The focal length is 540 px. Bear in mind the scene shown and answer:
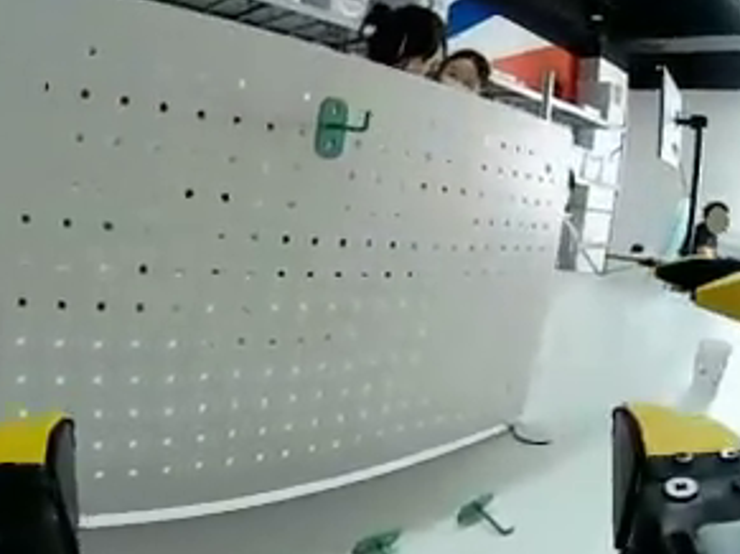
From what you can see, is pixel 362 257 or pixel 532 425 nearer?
pixel 362 257

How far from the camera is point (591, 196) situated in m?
4.399

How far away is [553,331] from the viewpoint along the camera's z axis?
1146mm

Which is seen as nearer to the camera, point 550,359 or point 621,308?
point 550,359

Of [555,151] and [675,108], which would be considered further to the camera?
[675,108]

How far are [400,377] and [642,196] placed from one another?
520.2 centimetres

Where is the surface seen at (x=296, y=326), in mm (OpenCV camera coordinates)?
(-55, 38, 407)

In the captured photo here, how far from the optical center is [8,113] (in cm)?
24.3

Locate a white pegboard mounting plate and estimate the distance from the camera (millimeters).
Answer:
(153,285), 329 millimeters

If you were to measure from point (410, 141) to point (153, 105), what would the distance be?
0.216m

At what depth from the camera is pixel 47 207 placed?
10.74 inches

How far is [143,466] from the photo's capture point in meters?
0.354

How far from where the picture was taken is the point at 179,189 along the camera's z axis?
323 millimetres

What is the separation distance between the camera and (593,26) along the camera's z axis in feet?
13.555

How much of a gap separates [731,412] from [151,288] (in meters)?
0.823

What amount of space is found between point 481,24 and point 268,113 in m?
4.181

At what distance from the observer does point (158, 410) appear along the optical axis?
35.2 cm

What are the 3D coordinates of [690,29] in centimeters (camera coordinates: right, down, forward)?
(308.4, -214.4, 401.3)
